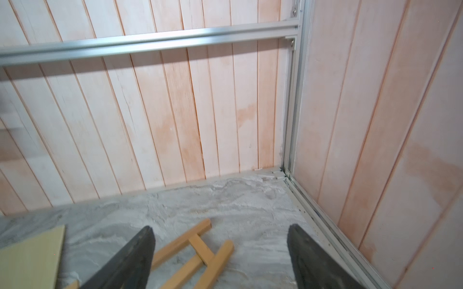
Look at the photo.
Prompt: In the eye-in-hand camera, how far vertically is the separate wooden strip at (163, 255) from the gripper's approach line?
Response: 9.0 inches down.

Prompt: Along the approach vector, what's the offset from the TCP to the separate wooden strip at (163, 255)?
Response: Roughly 4.8 inches.

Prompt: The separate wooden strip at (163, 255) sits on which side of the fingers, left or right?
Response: Left.

